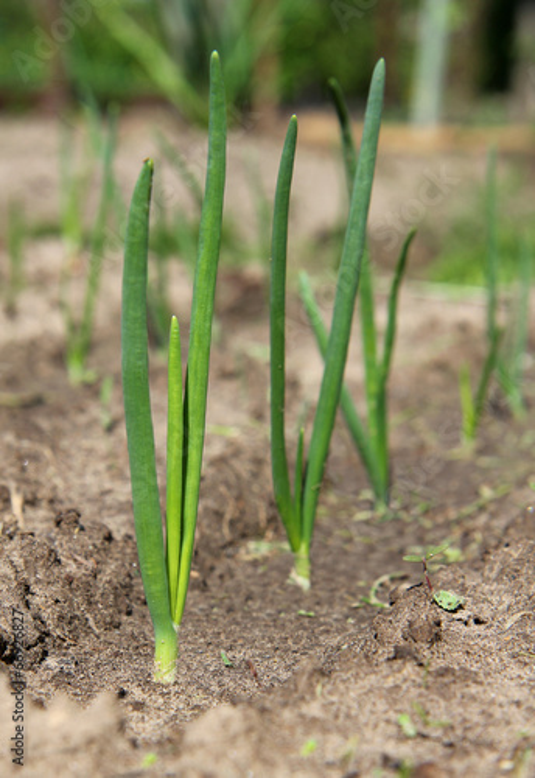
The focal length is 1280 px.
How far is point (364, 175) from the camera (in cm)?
43.4
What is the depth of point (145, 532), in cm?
40.3
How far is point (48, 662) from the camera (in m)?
0.429
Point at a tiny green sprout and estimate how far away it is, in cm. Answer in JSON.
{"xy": [425, 559], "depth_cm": 44.1}
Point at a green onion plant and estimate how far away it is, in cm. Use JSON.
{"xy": [182, 403], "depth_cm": 41.5}
